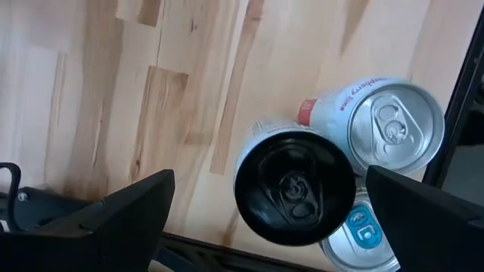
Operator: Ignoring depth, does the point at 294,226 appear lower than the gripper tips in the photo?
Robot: Yes.
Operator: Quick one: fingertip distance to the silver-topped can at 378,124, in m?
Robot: It's 0.077 metres.
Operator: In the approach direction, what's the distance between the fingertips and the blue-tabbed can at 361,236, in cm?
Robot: Roughly 1.3 centimetres.
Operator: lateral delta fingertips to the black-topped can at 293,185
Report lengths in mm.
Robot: 13 millimetres right, approximately.
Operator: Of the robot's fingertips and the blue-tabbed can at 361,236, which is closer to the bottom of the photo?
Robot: The blue-tabbed can at 361,236 is nearer the bottom of the photo than the robot's fingertips.
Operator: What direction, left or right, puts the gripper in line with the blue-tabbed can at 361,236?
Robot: Pretty sure it's right.
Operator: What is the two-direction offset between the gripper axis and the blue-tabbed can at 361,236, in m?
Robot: It's 0.056 metres right and 0.042 metres down in the gripper's frame.
